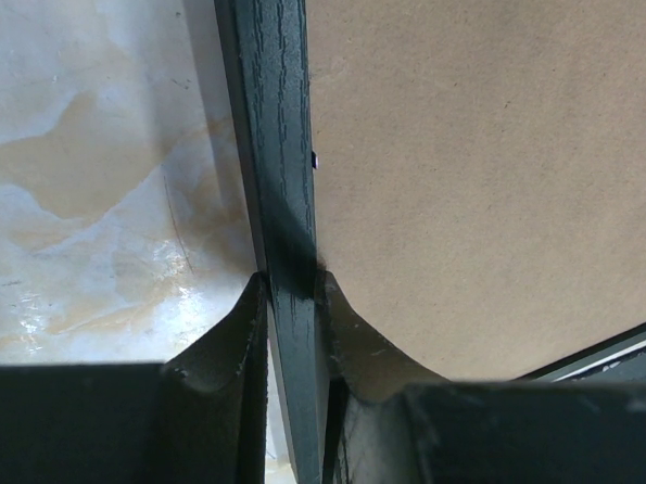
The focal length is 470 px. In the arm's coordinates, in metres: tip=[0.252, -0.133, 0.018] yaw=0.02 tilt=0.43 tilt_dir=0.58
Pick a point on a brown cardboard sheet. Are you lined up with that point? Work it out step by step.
Brown cardboard sheet: at (531, 85)
Where the gripper would land: (294, 284)
Error right in the image ~ 0.070 m
Error up in the image ~ 0.058 m
Image right, in the arm's axes = (cos(yaw), sin(yaw)) = (cos(0.02), sin(0.02)) = (1.000, 0.020)
Image up, in the arm's axes = (-sin(yaw), cos(yaw)) = (-0.020, 1.000)
Move = error right * image right + error up * image up = 0.070 * (1.000, 0.020) + 0.058 * (-0.020, 1.000) = (0.069, 0.059) m
Goal = tip + move = (0.252, -0.133) + (0.069, 0.059) = (0.321, -0.074) m
Length of the move = sqrt(0.069**2 + 0.059**2) = 0.091 m
Lined up (within 0.02 m)? 0.091 >= 0.02, so no
